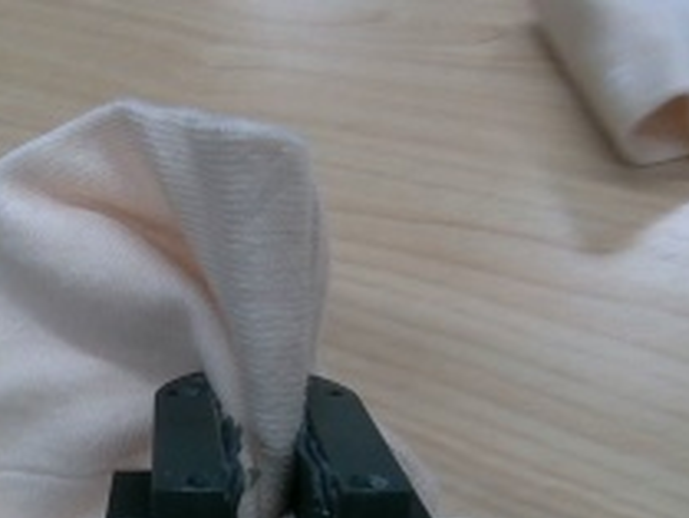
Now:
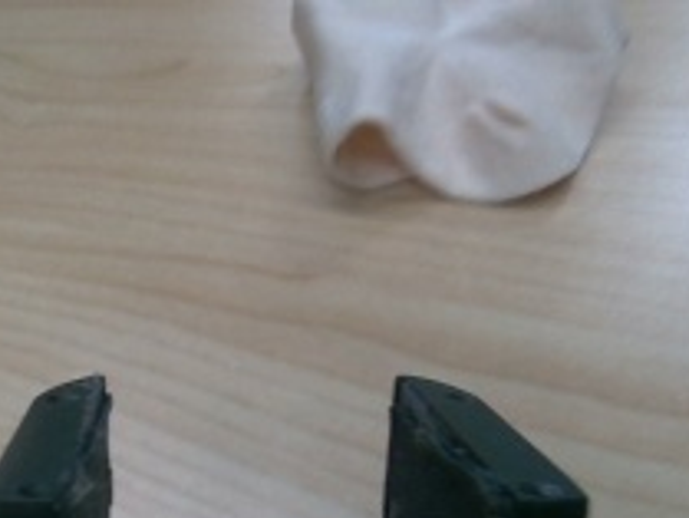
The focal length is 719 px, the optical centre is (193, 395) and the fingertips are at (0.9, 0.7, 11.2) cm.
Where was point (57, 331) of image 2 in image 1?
[334, 293]
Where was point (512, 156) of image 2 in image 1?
out of view
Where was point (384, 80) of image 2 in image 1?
out of view
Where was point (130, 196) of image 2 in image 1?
[369, 153]
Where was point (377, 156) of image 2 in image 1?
[667, 130]
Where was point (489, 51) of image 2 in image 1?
out of view
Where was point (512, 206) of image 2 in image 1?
out of view
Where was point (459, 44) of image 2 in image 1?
out of view
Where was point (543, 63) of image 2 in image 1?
out of view
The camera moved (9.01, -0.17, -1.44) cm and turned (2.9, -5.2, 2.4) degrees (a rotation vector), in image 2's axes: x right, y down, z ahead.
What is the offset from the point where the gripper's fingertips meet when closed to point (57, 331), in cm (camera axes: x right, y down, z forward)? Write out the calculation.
In image 1: (334, 293)
Lens distortion: small
Corrected for the turn = (334, 293) rotated by (-2.9, 5.2, -2.4) degrees = (398, 321)
Parallax in x = 398 - 57 = 341 px
Pixels from centre = 398 - 193 = 205 px
Depth = (focal length · move right - pixels from centre · move ahead) / parallax = (719 · 9.01 - 205 · (-1.44)) / 341 = (6478.19 - (-295.2)) / 341 = 6773.39 / 341 = 19.9 cm
Right of the camera = (x - centre x) · depth / focal length = (57 - 193) · 19.9 / 719 = -3.8 cm
Down from the camera = (y - centre y) · depth / focal length = (331 - 395) · 19.9 / 719 = -1.8 cm
Offset = (right, down, depth) - fingertips = (-3.8, -1.8, 19.9) - (0.9, 0.7, 11.2) = (-4.7, -2.5, 8.7) cm
Between the fingers? no
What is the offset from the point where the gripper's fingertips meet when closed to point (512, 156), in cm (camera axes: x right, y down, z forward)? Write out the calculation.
In image 1: out of view, so can't triangulate
Depth by eye ≈ 18.4 cm
Right of the camera = (x - centre x) · depth / focal length = (512 - 193) · 18.4 / 719 = 8.2 cm
Down from the camera = (y - centre y) · depth / focal length = (156 - 395) · 18.4 / 719 = -6.1 cm
Offset = (right, down, depth) - fingertips = (8.2, -6.1, 18.4) - (0.9, 0.7, 11.2) = (7.3, -6.8, 7.2) cm
Between the fingers? no
